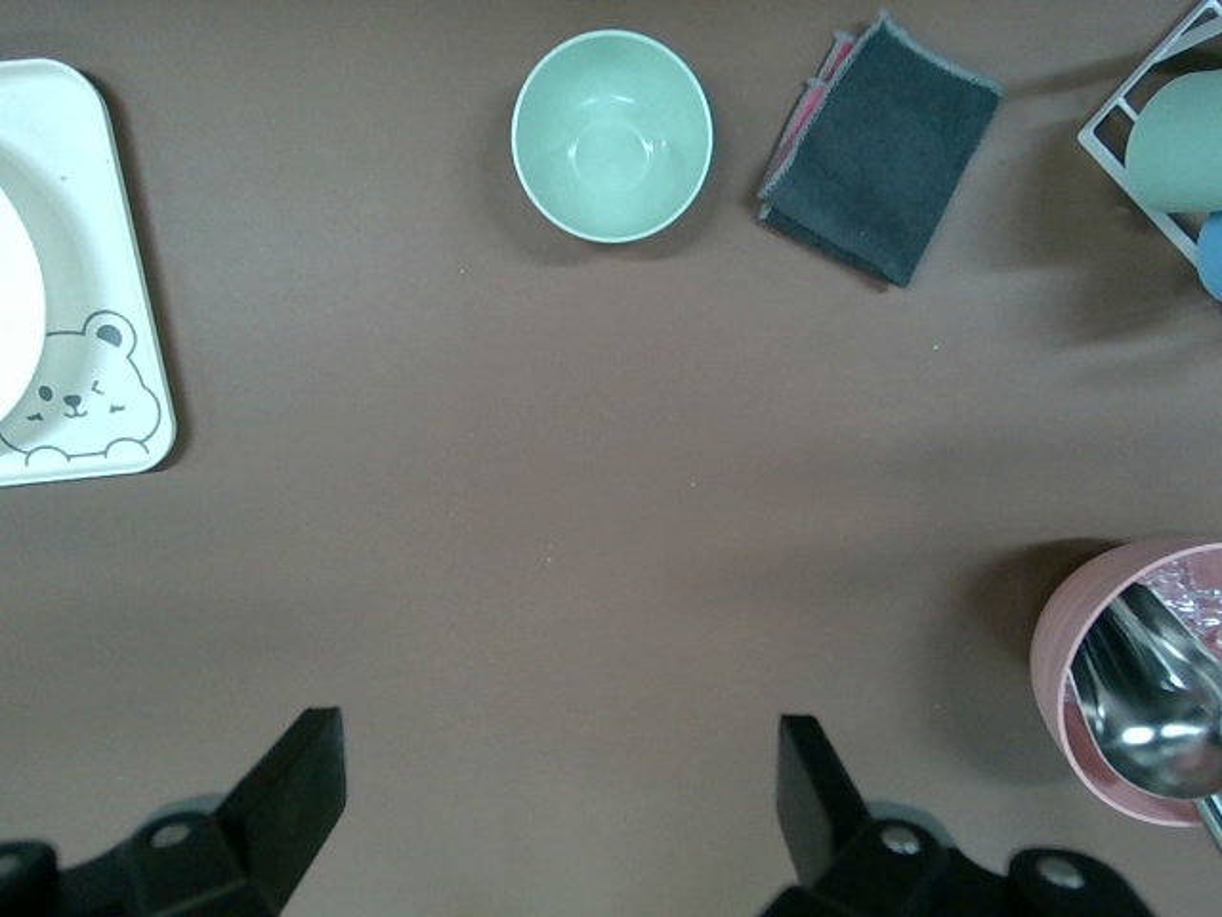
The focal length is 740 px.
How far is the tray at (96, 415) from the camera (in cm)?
49.0
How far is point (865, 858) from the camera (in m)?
0.100
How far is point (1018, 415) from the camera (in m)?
0.532
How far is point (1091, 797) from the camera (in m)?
0.591
